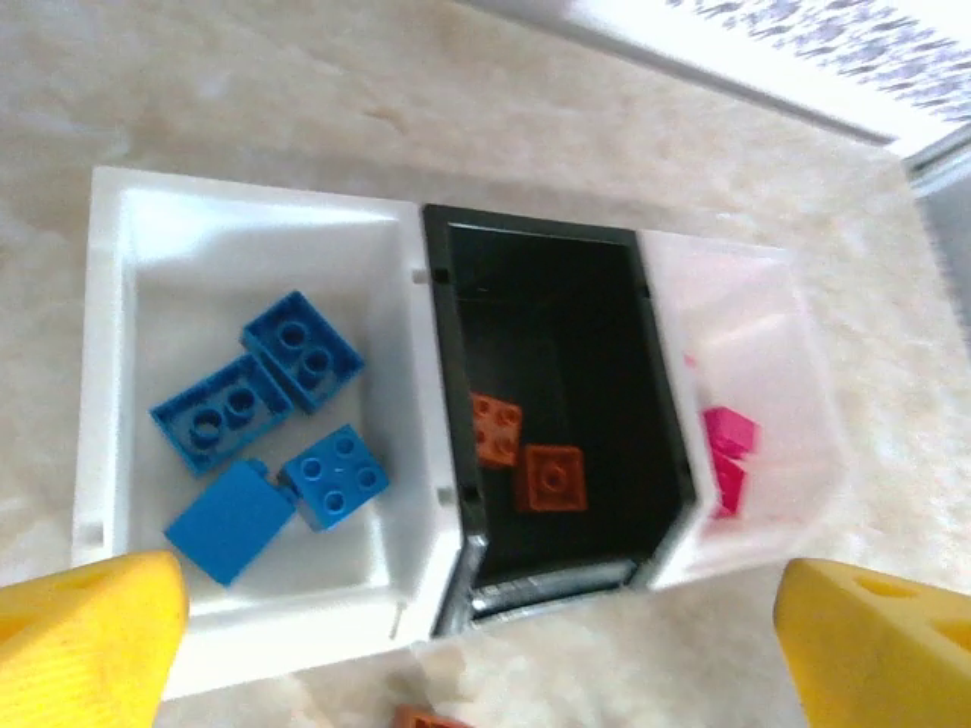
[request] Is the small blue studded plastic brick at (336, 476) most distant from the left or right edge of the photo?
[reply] right
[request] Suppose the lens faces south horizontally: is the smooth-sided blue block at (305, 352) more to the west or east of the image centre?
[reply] east
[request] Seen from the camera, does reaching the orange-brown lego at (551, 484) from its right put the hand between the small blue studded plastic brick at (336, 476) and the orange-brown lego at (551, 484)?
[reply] no
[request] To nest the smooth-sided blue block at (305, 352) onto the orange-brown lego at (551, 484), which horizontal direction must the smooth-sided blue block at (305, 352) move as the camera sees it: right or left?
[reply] right
